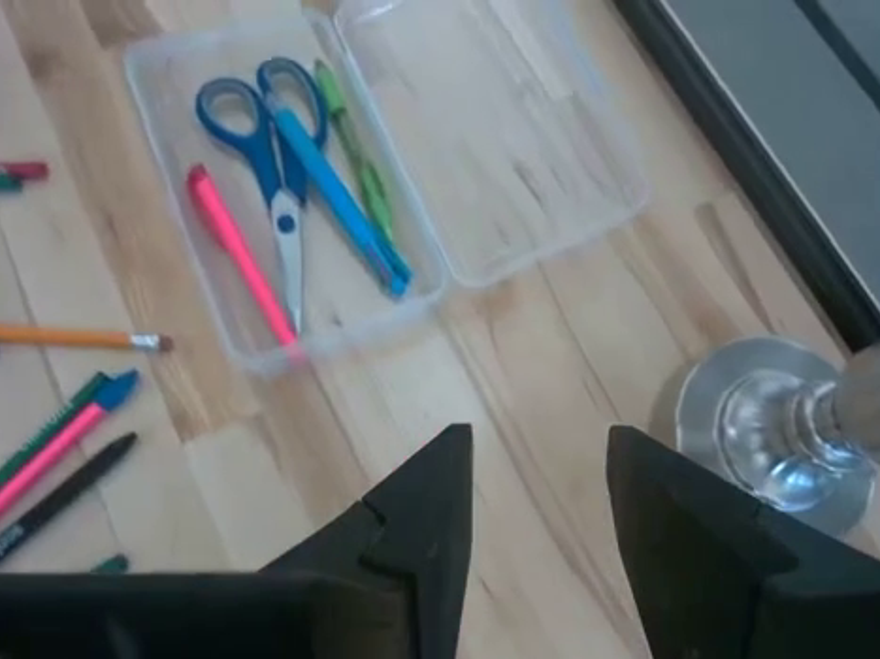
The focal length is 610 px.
Suppose the photo is turned upside down. Does the green marker at (81, 398) end up nearer the top than the black pen at (16, 535)?
no
Looking through the wrist camera, on which side of the gripper would you find the green pen at (372, 185): right or left?
left
If a waterline drawn on the image rose steadily from its bottom edge, which of the green marker at (81, 398) or the green pen at (372, 185) would it reach first?
the green marker
To bring the black pen at (16, 535) toward the green pen at (372, 185), should the gripper drag it rightward in the image?
yes
Would a person facing the camera need to reach to their right to get the pink marker at (204, 191)?
yes
If the arm reached for the image centre instead of the pink marker at (204, 191), which way would it be off from the pink marker at (204, 191), left or right?
right
